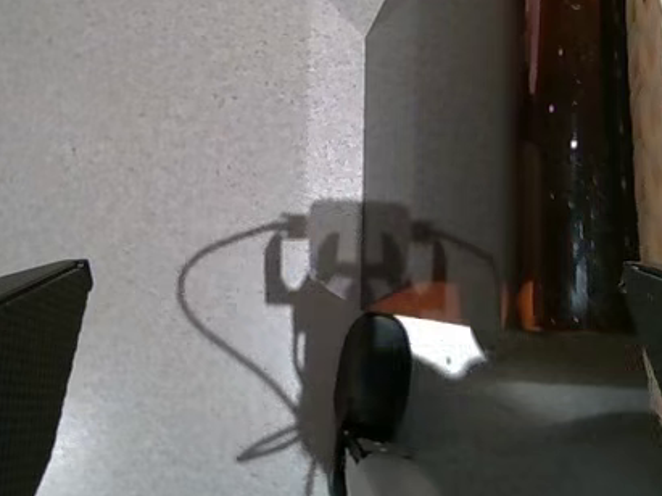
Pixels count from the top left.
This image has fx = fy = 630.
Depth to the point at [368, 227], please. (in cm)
Its depth is about 60.7 cm.
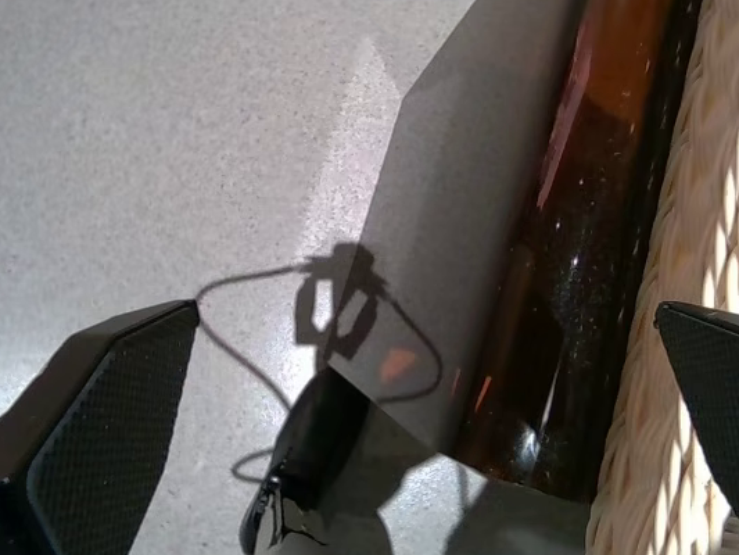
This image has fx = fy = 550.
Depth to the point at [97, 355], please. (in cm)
Its depth is about 7.8 cm.
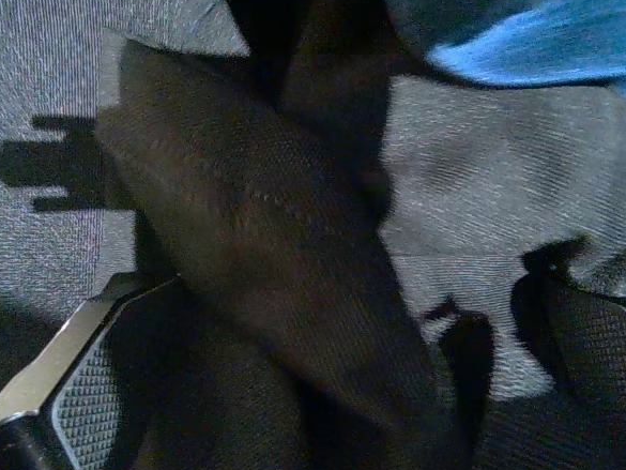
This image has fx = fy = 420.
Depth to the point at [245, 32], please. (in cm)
Its depth is about 10.8 cm.
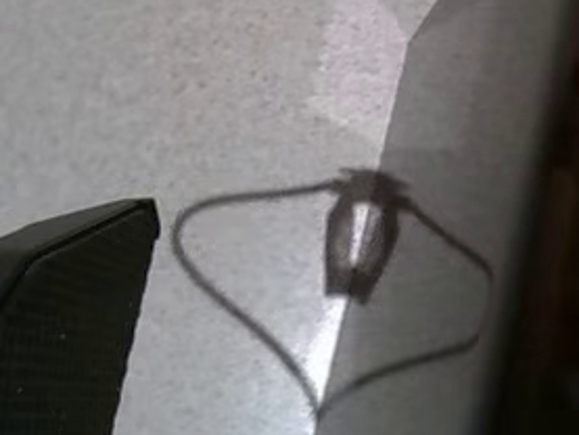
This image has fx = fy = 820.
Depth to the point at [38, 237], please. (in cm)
Its depth is about 9.4 cm.
